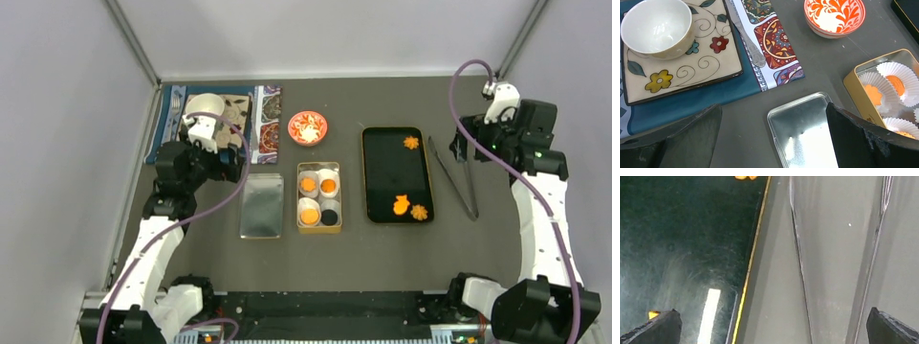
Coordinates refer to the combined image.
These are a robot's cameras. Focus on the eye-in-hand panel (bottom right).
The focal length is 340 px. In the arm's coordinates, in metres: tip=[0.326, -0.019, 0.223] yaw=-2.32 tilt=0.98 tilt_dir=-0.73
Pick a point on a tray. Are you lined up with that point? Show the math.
Tray: at (660, 226)
Going straight down, the gripper lands at: (782, 313)
Gap right in the picture: about -0.131 m
Gap up in the picture: about 0.092 m
Picture right, in the arm's axes = (cos(yaw), sin(yaw)) = (cos(-2.32), sin(-2.32)) = (-0.681, -0.732)
Picture up, in the arm's axes = (-sin(yaw), cos(yaw)) = (0.732, -0.681)
Move = gap right * picture right + gap up * picture up = -0.131 * (-0.681, -0.732) + 0.092 * (0.732, -0.681) = (0.157, 0.033) m
New position = tip + move = (0.326, -0.019) + (0.157, 0.033) = (0.483, 0.014) m
Length of the move = sqrt(0.157^2 + 0.033^2) = 0.160 m
Lined up (within 0.02 m)? 0.160 >= 0.02, so no
